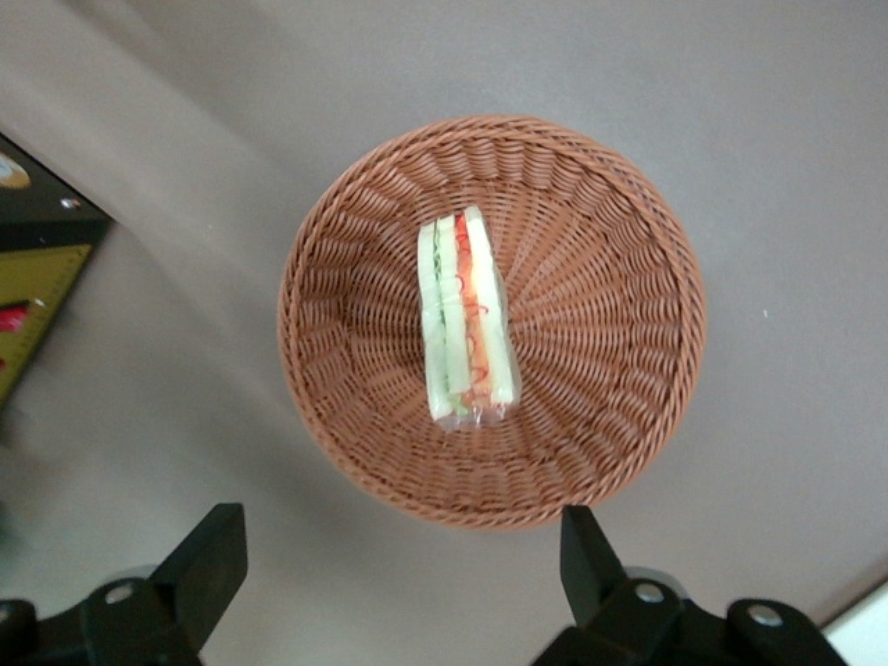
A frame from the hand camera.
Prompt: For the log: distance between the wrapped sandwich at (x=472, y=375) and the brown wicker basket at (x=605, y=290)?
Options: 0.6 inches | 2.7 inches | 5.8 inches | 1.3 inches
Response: 5.8 inches

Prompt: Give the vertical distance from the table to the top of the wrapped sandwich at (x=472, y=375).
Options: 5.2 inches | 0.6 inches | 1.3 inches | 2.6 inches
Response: 5.2 inches

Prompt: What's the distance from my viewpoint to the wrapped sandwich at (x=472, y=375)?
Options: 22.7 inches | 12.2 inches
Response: 12.2 inches

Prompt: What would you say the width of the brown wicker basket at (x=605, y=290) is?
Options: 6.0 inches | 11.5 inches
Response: 11.5 inches

